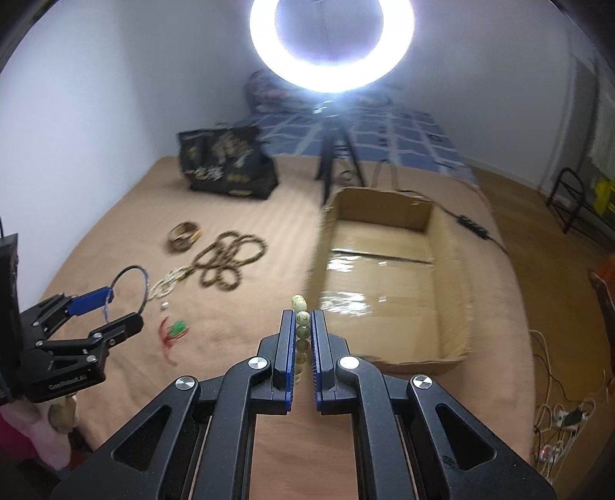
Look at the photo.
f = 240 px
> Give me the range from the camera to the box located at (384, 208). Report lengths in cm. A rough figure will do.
36 centimetres
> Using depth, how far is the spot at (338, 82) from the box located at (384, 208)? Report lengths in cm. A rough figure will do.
22 centimetres
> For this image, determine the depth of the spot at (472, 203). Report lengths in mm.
438 millimetres
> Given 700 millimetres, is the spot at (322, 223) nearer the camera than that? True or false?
true
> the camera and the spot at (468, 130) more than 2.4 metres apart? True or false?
false
